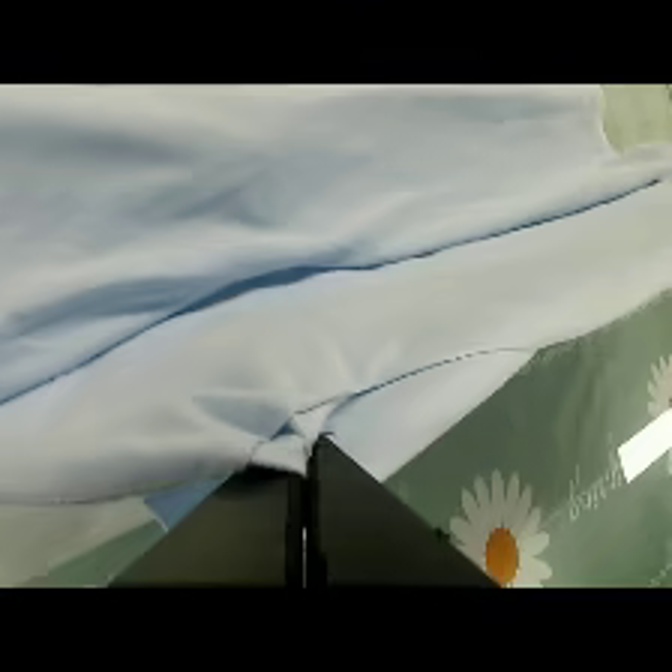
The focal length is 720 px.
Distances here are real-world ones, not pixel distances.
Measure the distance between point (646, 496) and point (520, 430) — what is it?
0.188m

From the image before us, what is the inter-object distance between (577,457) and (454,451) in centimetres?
15.2

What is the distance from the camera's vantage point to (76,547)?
0.324 m

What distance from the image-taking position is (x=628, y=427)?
0.650 meters

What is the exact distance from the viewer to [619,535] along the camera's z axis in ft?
2.018

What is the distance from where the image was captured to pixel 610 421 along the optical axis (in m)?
0.633

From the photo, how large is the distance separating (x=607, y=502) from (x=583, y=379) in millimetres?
106

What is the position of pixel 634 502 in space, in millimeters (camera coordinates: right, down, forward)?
(284, 137, 636)

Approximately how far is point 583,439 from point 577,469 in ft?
0.089

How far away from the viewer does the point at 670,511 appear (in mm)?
672

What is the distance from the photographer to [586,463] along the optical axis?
60.0 cm

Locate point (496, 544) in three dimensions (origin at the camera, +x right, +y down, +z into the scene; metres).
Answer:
(0.131, 0.141, 0.514)

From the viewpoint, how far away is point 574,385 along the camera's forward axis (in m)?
0.605

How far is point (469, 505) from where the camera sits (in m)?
0.502

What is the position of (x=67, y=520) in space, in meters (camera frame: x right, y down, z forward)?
(-0.110, 0.078, 0.324)

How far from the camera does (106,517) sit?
0.334 m
